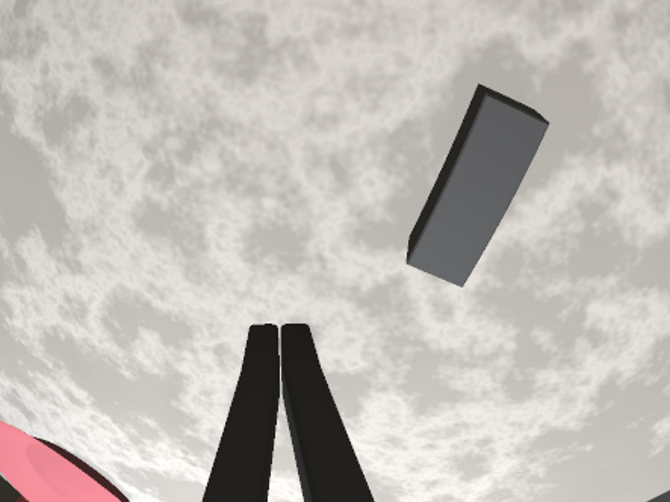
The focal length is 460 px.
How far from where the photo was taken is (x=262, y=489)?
0.315ft

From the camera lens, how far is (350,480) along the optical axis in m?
0.10

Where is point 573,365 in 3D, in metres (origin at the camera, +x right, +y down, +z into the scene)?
(0.086, 0.042, 0.147)

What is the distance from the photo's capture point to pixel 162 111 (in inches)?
5.22

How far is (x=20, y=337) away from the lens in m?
0.22

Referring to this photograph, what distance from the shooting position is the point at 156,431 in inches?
8.66

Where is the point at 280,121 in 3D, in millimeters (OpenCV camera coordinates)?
(-15, -37, 127)

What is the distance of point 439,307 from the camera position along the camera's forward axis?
0.15 meters

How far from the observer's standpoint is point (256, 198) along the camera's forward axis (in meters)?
0.14

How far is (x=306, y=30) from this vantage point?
4.46 inches

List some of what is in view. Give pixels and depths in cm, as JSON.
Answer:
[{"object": "block", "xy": [475, 185], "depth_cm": 10.7}, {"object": "plate", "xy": [73, 495], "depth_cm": 30.8}]
